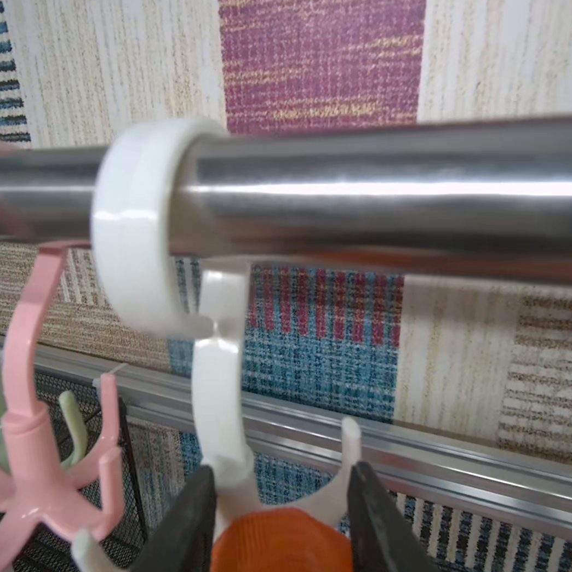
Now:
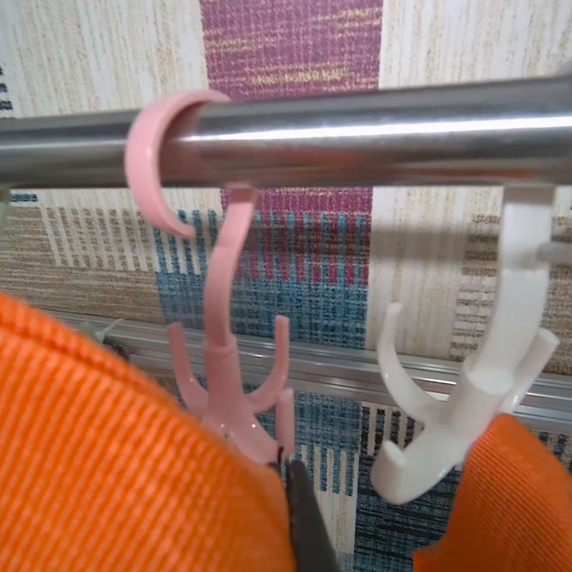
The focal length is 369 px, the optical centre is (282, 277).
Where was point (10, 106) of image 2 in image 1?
[28, 138]
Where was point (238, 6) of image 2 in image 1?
[260, 36]
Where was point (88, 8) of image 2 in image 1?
[107, 40]
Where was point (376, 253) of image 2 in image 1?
[410, 311]
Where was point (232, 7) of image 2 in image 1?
[254, 37]
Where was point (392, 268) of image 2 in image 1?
[428, 330]
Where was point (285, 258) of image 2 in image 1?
[303, 310]
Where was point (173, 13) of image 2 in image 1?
[192, 44]
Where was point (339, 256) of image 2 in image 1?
[366, 312]
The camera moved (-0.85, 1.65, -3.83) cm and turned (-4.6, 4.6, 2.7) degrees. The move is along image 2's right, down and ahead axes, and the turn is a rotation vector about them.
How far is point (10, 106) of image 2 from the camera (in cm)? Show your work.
In image 1: (28, 138)
Lens distortion: small, but non-square pixels can throw off triangulation
Depth ~ 34.4 cm
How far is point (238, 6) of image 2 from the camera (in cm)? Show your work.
In image 1: (260, 36)
Lens distortion: small, but non-square pixels can throw off triangulation
Depth ~ 27.0 cm
